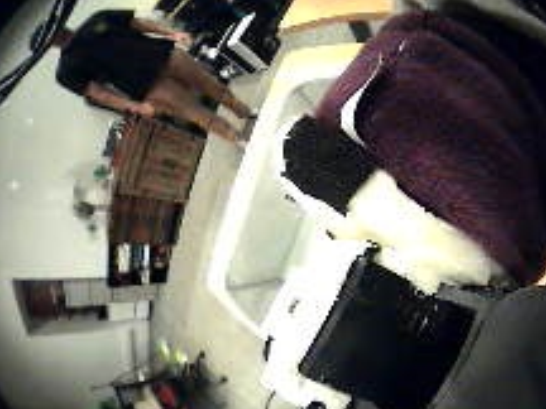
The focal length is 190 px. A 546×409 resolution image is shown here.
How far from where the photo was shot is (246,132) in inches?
66.31

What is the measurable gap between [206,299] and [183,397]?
1502mm

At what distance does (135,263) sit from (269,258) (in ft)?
7.810

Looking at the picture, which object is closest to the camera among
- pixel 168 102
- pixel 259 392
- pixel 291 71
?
pixel 291 71

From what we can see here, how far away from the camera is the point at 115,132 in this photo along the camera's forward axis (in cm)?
154.1

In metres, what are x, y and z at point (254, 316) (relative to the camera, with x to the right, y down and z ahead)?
(-0.026, 0.151, 0.229)

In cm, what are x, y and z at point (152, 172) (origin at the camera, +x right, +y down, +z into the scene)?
(-123.0, -36.0, 178.0)

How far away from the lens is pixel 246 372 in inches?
50.44

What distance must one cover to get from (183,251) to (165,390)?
1.595m

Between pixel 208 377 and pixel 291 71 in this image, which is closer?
pixel 291 71

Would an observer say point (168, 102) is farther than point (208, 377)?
No

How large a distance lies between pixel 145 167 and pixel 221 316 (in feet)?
5.428

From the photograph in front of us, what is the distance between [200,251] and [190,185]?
2.585 feet

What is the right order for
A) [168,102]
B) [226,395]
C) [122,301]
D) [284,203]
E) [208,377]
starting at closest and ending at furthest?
[284,203]
[168,102]
[226,395]
[208,377]
[122,301]

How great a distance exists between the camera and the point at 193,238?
2.010 m

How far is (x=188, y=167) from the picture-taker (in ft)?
6.819

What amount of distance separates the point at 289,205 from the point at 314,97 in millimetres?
179

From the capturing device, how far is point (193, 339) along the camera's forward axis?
1785mm

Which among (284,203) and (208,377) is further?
(208,377)

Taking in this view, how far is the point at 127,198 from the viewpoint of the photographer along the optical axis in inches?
66.81

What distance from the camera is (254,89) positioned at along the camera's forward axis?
1813mm

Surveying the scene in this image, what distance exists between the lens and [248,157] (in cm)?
50.4

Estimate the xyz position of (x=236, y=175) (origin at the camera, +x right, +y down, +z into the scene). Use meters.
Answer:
(-0.331, -0.270, 1.729)
